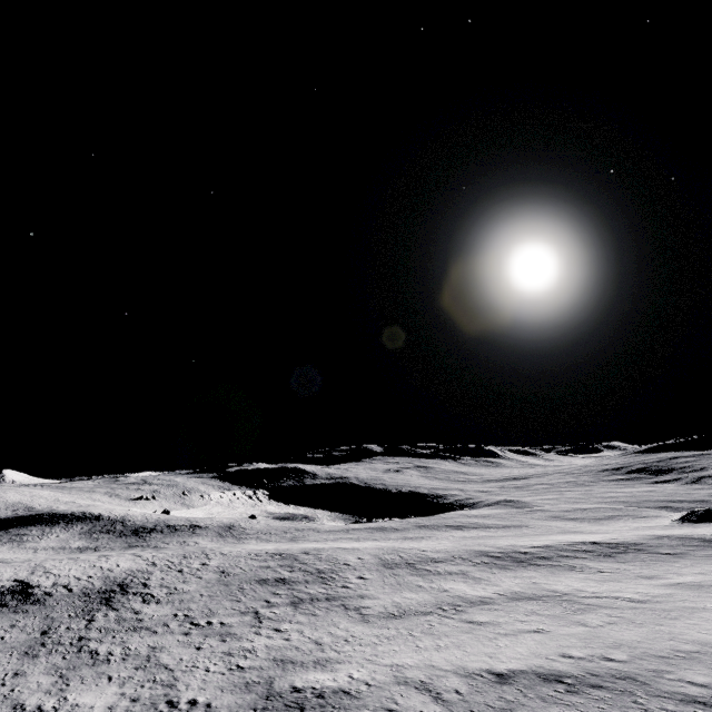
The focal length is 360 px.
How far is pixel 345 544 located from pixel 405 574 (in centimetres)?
2572

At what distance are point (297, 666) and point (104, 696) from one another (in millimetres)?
9372

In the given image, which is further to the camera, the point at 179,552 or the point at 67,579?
the point at 179,552

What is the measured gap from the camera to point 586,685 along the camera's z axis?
13609 mm

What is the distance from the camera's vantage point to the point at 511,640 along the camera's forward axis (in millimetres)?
18922

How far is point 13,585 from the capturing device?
3488 cm

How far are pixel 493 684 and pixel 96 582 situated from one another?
39550 mm

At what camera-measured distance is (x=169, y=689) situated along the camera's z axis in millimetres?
17516

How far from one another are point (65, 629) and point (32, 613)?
6182 millimetres

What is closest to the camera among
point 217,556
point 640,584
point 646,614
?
point 646,614

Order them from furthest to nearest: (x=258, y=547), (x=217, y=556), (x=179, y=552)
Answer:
(x=258, y=547) > (x=179, y=552) > (x=217, y=556)

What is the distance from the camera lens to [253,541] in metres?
74.6

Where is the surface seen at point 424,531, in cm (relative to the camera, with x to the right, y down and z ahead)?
(1462, 3744, 7606)

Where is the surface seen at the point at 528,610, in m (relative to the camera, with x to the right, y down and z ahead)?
(11.59, 17.03, 23.84)

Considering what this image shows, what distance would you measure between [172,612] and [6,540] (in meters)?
82.7

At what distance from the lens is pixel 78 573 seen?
38.4 metres

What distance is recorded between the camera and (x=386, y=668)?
17219mm

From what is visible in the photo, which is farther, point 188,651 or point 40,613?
point 40,613

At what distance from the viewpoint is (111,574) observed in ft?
125

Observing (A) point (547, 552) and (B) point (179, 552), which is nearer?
(A) point (547, 552)

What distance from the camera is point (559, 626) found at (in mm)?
20109

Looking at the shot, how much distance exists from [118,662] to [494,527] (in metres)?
70.9

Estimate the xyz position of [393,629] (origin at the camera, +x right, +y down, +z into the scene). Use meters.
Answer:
(2.37, 17.35, 22.61)
